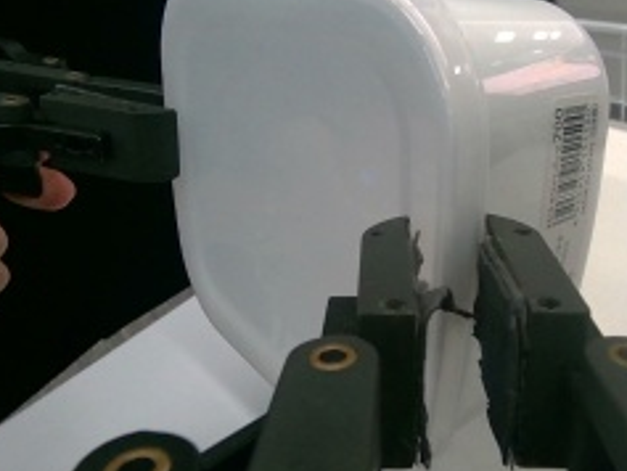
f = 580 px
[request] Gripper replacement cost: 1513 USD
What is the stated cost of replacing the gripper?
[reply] The gripper replacement cost is 1513 USD.
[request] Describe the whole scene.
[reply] A pale plastic container with rounded corners is tipped on its side above a white surface, with a dark two-fingered gripper in front of it at the rim. Another dark gripper touches it from the left, and some human fingers show at the left edge. The background is black on the left and bright on the right.
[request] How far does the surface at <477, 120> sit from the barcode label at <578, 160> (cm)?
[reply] Approximately 6.3 centimeters.
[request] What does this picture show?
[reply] A dark robotic gripper is reaching around the edge of a whitish plastic container that is tipped on its side.
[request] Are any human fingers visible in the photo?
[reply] Yes, at the left edge.
